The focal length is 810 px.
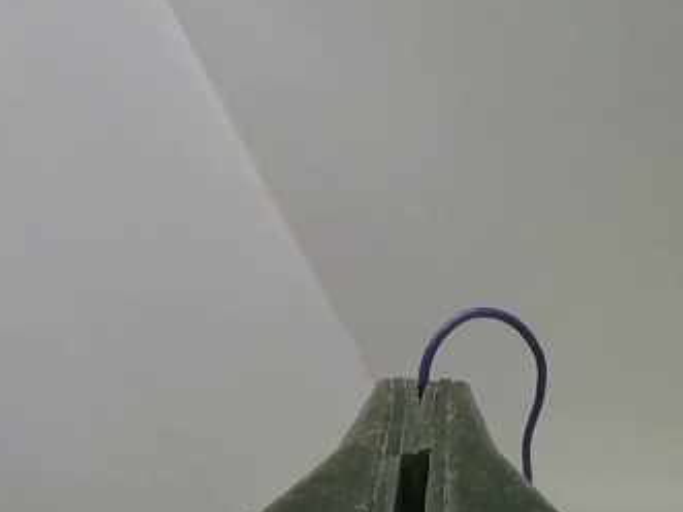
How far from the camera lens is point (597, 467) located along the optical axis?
91.9 centimetres

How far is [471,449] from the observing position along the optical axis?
0.104 metres

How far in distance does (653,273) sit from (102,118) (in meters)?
0.595

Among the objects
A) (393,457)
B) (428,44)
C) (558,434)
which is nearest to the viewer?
(393,457)

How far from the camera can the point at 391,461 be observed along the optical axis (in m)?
0.101

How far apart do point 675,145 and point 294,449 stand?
0.589m

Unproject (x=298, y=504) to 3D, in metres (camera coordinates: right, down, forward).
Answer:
(-0.005, 0.028, 0.090)

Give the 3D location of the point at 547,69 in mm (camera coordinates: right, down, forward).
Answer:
(183, -166, 708)

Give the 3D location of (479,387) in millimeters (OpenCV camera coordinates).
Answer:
(171, 162, 981)

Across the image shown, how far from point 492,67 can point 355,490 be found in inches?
27.41

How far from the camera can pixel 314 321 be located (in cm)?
105.8

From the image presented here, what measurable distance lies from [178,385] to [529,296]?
398 mm

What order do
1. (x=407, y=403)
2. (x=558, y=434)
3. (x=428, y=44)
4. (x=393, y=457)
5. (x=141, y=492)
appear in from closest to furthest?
(x=393, y=457), (x=407, y=403), (x=428, y=44), (x=141, y=492), (x=558, y=434)

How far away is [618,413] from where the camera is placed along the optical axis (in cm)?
85.6

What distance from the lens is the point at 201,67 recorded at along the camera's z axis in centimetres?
100.9

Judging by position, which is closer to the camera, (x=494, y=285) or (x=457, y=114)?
(x=457, y=114)

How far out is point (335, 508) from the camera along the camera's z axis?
0.087 m

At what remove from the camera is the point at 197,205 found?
971 mm

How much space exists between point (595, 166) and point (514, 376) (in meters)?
0.308

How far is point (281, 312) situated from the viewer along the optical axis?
1028 mm

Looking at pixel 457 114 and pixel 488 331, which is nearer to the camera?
pixel 457 114

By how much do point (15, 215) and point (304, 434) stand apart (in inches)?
16.40

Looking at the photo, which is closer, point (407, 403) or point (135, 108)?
point (407, 403)
